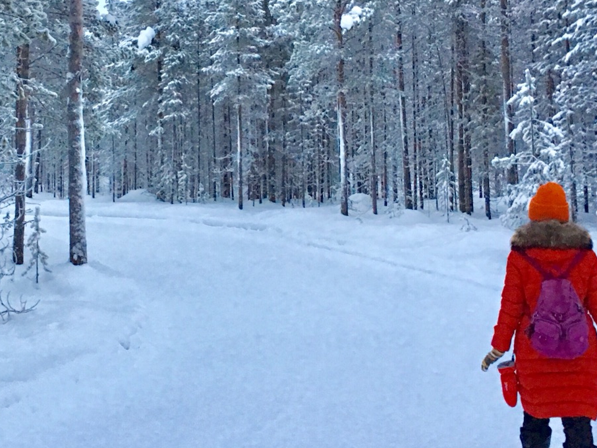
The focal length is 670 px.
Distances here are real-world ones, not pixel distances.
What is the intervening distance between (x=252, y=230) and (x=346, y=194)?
18.8 feet

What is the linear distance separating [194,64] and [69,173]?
30.9 meters

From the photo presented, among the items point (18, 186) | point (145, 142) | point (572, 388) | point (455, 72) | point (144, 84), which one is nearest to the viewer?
point (572, 388)

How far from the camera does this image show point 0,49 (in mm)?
15414

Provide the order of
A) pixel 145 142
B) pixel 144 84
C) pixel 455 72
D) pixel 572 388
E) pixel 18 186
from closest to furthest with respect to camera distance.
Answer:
1. pixel 572 388
2. pixel 18 186
3. pixel 455 72
4. pixel 144 84
5. pixel 145 142

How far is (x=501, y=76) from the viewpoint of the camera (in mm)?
31424

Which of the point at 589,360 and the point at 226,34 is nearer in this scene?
the point at 589,360

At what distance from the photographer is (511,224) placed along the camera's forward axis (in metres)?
23.7

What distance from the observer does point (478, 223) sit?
2546 cm

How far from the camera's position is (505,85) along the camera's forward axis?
28.0 metres

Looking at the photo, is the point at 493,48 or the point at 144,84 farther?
the point at 144,84

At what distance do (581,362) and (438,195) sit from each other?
3241 cm

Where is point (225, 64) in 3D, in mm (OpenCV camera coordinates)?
(-4004, -8649, 35489)

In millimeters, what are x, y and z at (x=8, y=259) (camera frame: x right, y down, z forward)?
(-5637, 702, 12402)

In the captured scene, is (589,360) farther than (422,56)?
No

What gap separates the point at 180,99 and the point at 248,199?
8321mm

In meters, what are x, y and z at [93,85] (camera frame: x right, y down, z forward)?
(-7.34, -4.97, 22.89)

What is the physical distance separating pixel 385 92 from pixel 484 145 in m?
6.13

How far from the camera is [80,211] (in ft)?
48.5

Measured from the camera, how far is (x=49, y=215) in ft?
89.7

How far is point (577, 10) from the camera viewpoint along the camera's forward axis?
25.0 metres

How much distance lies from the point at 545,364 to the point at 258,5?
35.4m

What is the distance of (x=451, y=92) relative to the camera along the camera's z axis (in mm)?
34743
